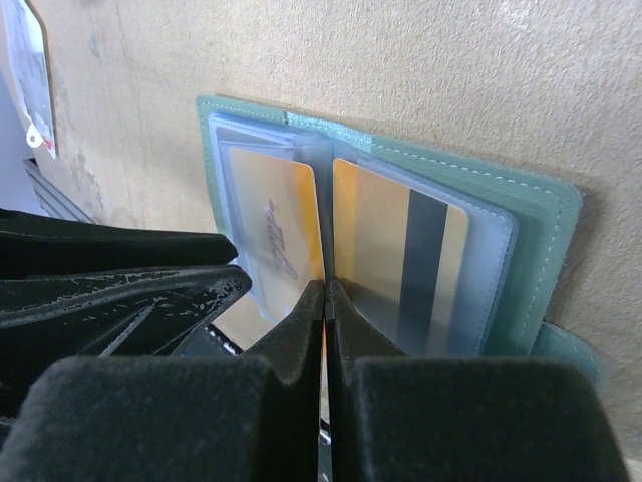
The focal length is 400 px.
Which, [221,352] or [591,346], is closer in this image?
[591,346]

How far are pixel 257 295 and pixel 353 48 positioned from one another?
132 millimetres

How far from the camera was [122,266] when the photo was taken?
5.82 inches

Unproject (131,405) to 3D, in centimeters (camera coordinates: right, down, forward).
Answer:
(-1.6, 1.3, 3.2)

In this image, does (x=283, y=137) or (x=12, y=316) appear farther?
(x=283, y=137)

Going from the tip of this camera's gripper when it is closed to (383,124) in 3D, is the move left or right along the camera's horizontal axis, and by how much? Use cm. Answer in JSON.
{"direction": "right", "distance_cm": 1.8}

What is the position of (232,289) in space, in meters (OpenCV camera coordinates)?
(-0.037, 0.017, 0.151)

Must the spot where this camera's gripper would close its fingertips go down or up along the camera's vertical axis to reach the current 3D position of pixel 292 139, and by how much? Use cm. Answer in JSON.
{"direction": "up", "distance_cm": 5.4}

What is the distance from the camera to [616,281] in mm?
92

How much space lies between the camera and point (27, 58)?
0.348 metres

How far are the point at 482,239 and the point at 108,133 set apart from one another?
29.3 cm

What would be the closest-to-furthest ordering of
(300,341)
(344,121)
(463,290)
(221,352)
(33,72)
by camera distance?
(300,341), (463,290), (344,121), (221,352), (33,72)

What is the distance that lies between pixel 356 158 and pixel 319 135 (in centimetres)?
2.0

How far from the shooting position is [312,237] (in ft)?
0.486

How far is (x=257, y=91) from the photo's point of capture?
0.157 meters

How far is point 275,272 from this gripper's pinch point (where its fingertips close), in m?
0.040

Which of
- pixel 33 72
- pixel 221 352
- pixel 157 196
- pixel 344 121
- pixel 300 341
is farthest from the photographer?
pixel 33 72

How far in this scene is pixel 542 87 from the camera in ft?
0.289

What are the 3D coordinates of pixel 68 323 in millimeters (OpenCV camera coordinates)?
(-81, 24, 122)

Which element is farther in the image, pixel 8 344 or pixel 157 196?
pixel 157 196

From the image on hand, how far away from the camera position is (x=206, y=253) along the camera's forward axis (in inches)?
6.43

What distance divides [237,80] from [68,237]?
0.290 feet

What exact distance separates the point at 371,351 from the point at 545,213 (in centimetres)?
5.4

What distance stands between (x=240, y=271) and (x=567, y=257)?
0.355ft

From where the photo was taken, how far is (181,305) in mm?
142

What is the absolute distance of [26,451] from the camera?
1.18 inches

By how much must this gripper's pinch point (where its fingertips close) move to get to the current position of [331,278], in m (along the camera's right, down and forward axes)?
(0.003, -0.003, 0.004)
